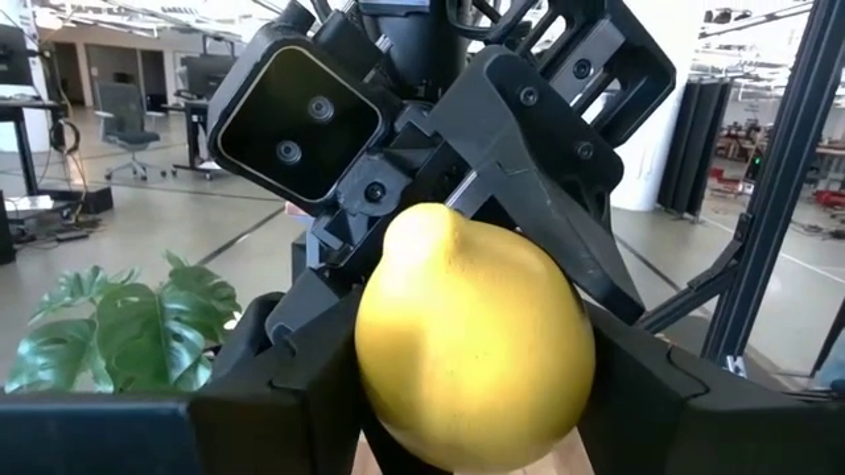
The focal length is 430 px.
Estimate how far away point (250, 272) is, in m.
2.96
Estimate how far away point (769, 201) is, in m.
0.49
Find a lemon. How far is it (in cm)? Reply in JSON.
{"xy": [470, 335], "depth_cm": 6.7}
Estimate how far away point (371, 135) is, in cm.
15.1
